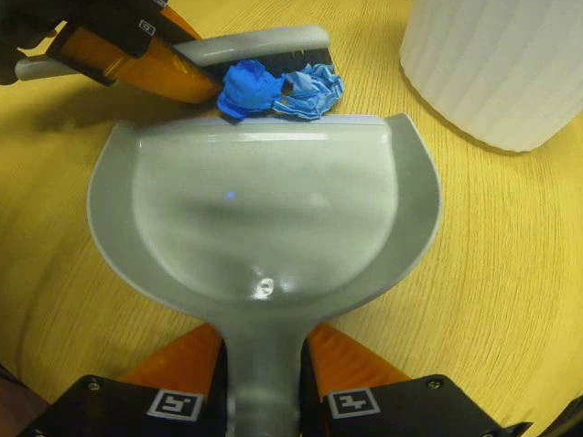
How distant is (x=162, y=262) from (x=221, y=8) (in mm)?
371

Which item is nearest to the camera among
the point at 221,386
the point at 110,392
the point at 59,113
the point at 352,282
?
the point at 110,392

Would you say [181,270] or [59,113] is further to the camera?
[59,113]

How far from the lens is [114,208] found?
6.01 inches

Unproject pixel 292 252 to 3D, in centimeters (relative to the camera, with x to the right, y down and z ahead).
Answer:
(0.1, 2.3, 17.0)

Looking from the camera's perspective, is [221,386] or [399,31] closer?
[221,386]

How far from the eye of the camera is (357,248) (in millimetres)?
172

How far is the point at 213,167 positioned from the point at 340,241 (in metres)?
0.098

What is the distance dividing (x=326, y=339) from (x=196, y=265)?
3.45 inches

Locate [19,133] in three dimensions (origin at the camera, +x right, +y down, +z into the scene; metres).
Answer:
(-0.310, -0.102, 0.213)

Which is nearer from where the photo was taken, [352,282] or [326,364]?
[326,364]

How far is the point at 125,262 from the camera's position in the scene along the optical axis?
0.133 m

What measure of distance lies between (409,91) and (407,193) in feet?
0.465

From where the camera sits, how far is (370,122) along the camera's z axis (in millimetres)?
199

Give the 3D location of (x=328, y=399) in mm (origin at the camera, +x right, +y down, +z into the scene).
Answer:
(13, 64, 75)

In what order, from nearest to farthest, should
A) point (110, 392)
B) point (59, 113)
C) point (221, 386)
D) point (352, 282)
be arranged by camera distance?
point (110, 392), point (221, 386), point (352, 282), point (59, 113)

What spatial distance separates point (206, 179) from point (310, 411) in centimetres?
16.1

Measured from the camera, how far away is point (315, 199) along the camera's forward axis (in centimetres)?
18.3

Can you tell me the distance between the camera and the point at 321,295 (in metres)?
0.159

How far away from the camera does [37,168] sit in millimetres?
198

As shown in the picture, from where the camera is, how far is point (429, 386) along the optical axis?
0.074 metres

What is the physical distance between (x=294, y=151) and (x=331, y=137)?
0.030 meters

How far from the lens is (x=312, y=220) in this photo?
0.586 feet
